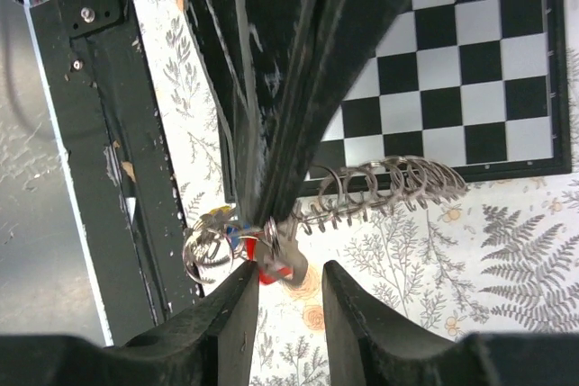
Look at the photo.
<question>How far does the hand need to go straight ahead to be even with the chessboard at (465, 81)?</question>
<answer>234 mm</answer>
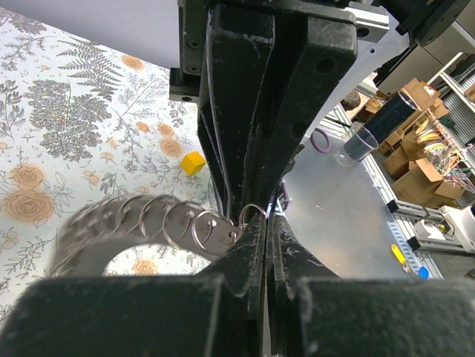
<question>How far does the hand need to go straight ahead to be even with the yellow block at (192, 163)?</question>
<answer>260 mm</answer>
